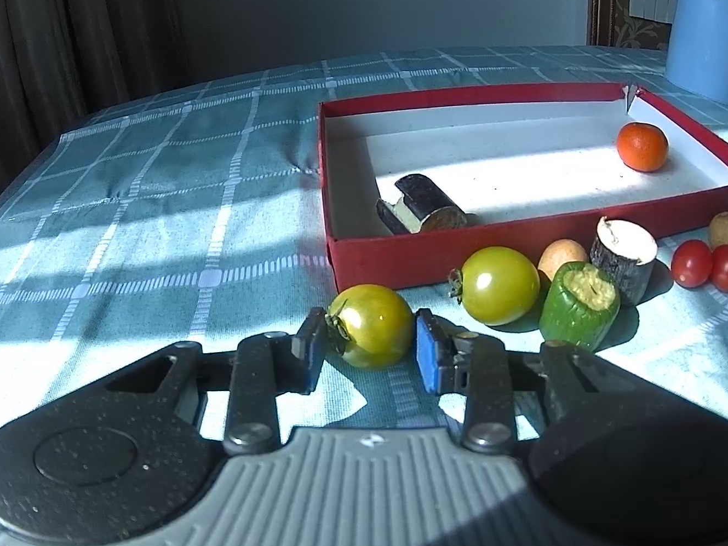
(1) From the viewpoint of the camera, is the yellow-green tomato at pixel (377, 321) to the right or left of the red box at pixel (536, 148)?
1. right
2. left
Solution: 2.
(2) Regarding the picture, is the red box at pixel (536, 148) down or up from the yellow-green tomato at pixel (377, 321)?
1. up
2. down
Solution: 1.
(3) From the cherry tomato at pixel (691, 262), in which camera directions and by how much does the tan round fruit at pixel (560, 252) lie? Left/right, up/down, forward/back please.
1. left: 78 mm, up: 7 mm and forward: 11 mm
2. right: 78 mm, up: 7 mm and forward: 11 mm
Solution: 1.
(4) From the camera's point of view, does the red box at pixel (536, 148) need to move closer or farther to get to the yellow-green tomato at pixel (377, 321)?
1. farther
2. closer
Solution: 2.
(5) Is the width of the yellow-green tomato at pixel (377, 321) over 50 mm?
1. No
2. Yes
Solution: 1.
